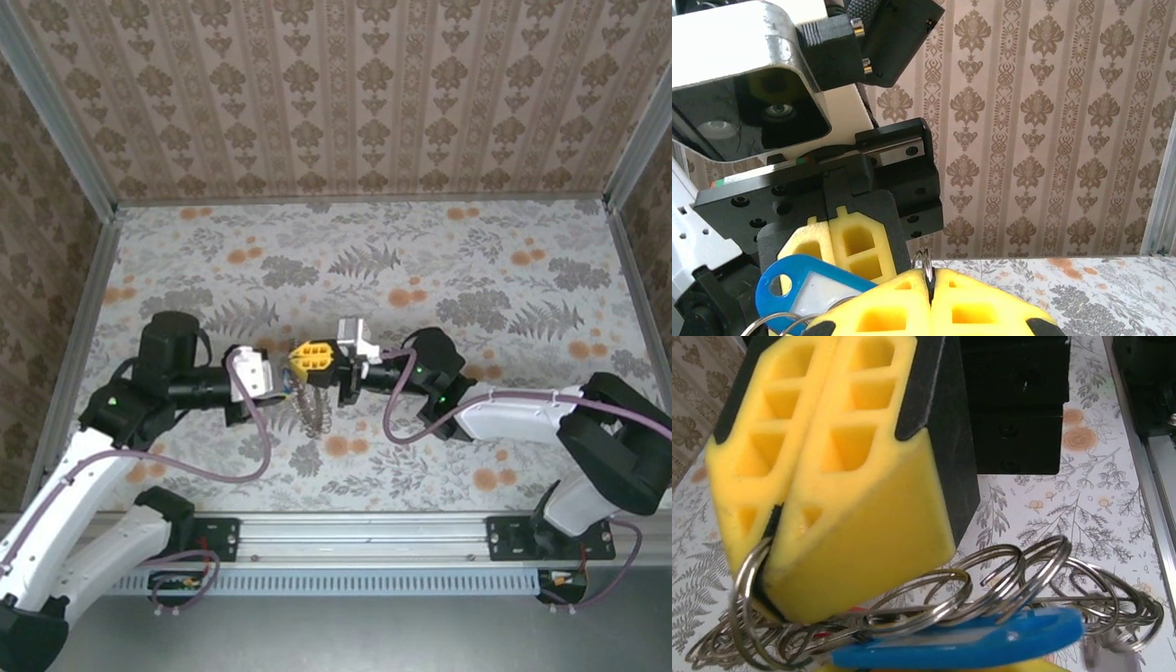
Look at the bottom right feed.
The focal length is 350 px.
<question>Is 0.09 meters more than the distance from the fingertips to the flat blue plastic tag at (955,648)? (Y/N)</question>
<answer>Y.</answer>
